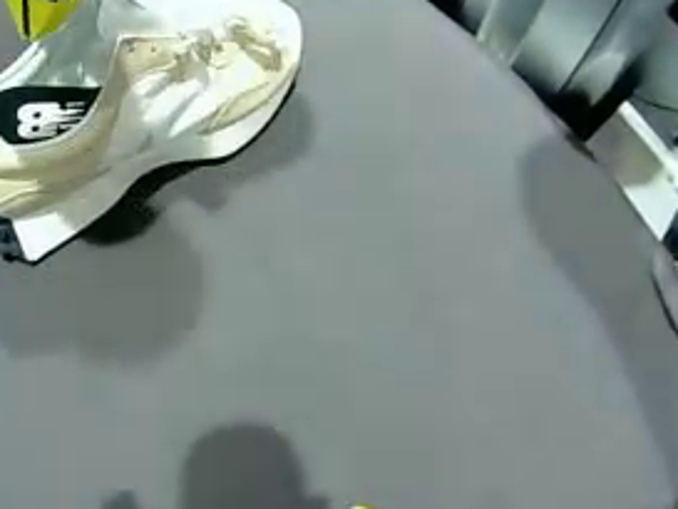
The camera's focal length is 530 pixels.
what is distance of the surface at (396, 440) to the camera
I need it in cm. About 31.1 centimeters
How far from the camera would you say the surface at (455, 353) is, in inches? About 13.7 inches
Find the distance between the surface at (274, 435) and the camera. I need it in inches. About 11.5 inches
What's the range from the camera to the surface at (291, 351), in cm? About 31.9 centimeters
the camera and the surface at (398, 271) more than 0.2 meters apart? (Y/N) Y
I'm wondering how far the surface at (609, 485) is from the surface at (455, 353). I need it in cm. About 16.9 centimeters
